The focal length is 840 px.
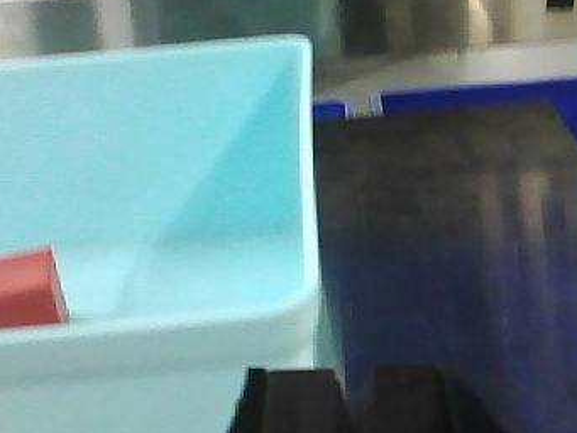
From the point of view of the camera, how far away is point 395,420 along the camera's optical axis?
0.331ft

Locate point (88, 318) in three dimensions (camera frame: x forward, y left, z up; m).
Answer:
(0.391, 0.090, -0.046)

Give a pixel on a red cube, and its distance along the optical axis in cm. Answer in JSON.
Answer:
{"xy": [16, 291], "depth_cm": 32.8}

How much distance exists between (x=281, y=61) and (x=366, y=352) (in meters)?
0.15

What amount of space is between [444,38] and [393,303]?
9.43 inches

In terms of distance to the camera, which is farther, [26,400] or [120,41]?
[120,41]

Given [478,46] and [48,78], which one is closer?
[48,78]

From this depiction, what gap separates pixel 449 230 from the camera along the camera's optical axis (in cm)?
43.1

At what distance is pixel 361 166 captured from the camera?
1.684 feet

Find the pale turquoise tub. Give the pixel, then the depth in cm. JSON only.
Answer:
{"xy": [234, 124], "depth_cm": 42.3}

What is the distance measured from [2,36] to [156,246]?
0.720ft

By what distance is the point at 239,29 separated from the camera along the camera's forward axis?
556mm

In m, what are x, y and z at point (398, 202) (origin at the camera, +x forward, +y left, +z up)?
(0.464, -0.061, 0.008)

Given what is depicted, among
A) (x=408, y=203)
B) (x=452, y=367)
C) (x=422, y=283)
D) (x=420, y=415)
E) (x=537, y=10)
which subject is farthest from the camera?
(x=537, y=10)

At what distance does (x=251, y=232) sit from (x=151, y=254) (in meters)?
0.05

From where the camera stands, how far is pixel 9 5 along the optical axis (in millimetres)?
560

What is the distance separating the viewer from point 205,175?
0.43 meters

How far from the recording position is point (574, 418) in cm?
29.9

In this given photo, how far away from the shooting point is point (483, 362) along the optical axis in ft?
1.10
